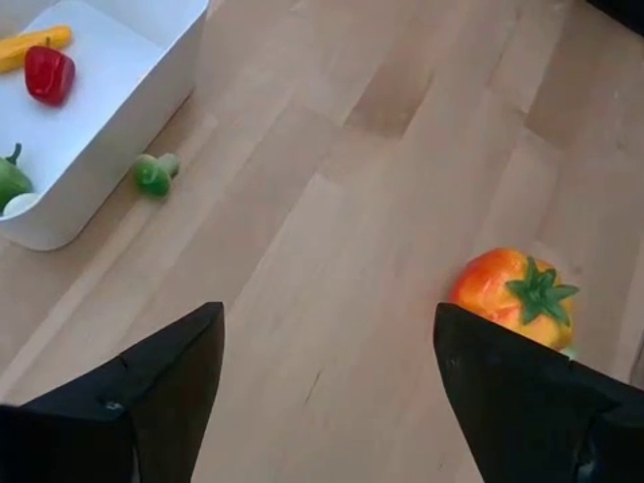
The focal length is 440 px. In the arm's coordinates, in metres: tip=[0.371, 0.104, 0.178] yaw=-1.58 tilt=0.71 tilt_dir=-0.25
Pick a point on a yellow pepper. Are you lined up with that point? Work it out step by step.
Yellow pepper: pixel (2, 54)
Spot straight below the gripper: (249, 368)
Error right in the picture: about -0.178 m
Error up in the picture: about 0.201 m
Picture right, in the arm's axes = (cos(yaw), sin(yaw)) = (cos(-1.58), sin(-1.58)) = (-0.009, -1.000)
Picture up, in the arm's axes = (-sin(yaw), cos(yaw)) = (1.000, -0.009)
Move = error right * picture right + error up * picture up = -0.178 * (-0.009, -1.000) + 0.201 * (1.000, -0.009) = (0.203, 0.176) m
Goal = tip + move = (0.371, 0.104) + (0.203, 0.176) = (0.574, 0.280) m
Distance to move = sqrt(0.203^2 + 0.176^2) = 0.269 m
Lined up (within 0.02 m)? 0.269 >= 0.02, so no
